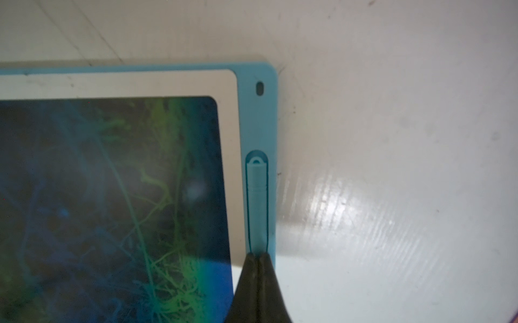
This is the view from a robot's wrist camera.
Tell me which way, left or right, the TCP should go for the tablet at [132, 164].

left

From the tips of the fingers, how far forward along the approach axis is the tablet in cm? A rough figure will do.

1 centimetre

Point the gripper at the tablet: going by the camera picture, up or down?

up

